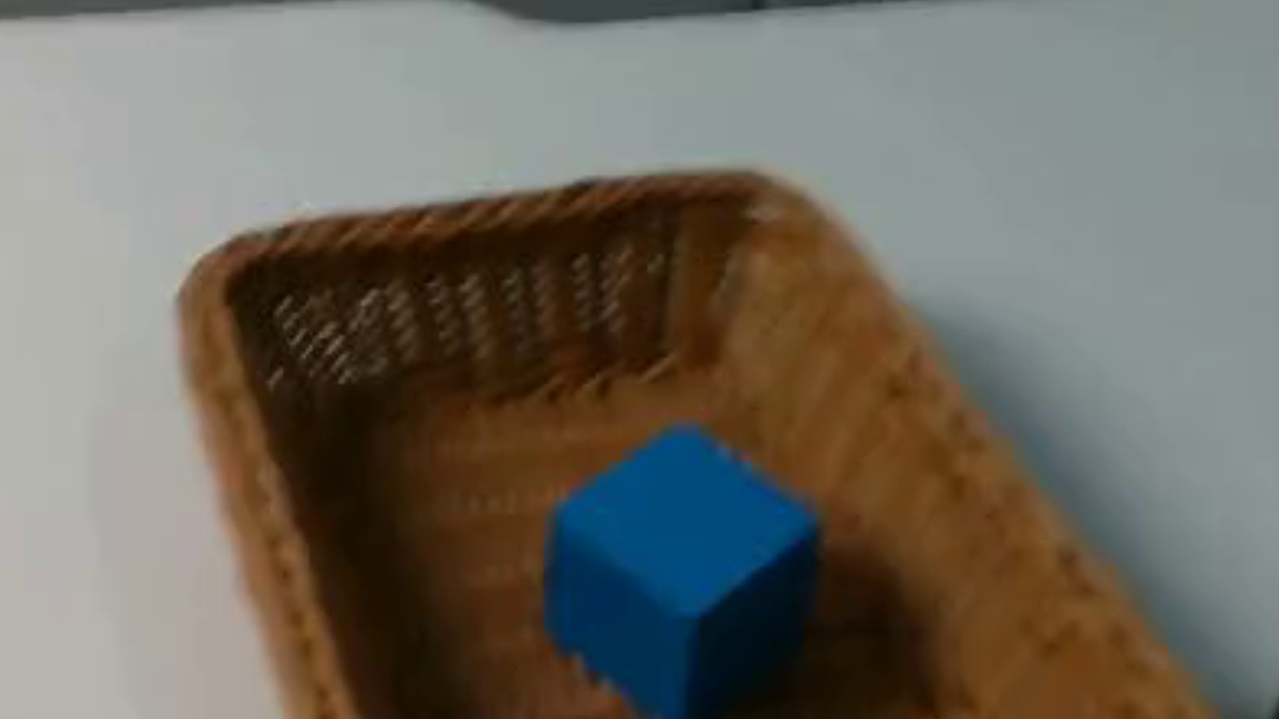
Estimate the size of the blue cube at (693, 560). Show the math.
True span ≈ 6.8 cm
Edges: (598, 678), (764, 473)
Apparent span = √((764 - 598)² + (678 - 473)²) = 264 px
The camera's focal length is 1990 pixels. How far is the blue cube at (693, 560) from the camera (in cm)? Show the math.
Distance from the camera = focal length · true span / apparent span = 1990 · 6.8 / 264 = 51.3 cm
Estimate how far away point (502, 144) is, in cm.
73.5
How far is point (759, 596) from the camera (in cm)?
49.3
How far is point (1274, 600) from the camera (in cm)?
57.6
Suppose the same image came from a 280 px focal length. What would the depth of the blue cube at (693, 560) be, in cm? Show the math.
Distance from the camera = focal length · true span / apparent span = 280 · 6.8 / 264 = 7.2 cm
